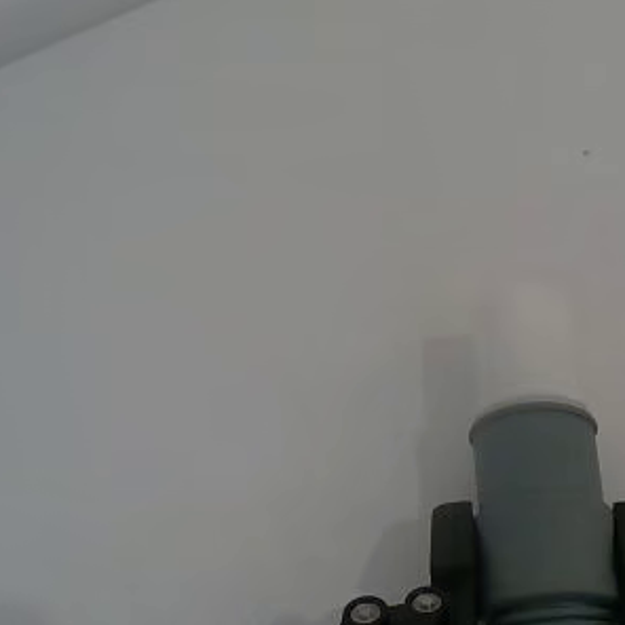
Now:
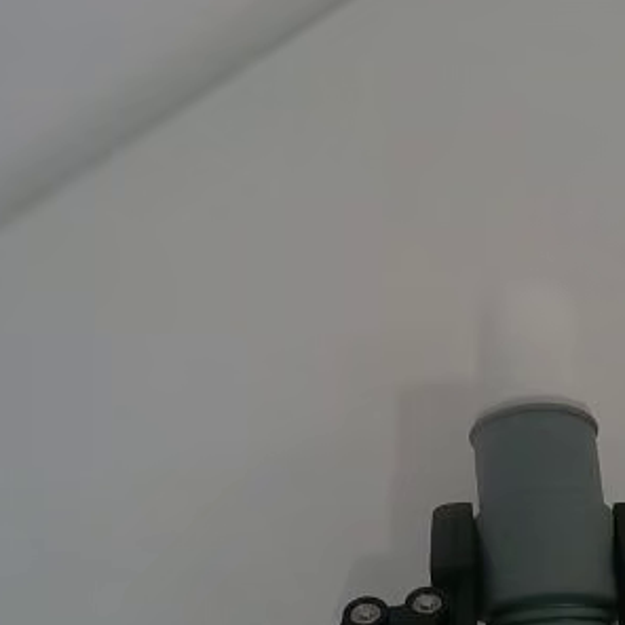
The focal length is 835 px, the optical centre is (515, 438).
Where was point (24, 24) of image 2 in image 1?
out of view
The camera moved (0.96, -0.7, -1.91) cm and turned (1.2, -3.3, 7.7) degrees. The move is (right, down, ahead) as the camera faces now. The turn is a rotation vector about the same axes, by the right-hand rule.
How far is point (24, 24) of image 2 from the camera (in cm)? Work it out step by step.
Match in image 1: out of view, so can't triangulate
Estimated depth ≈ 22.2 cm
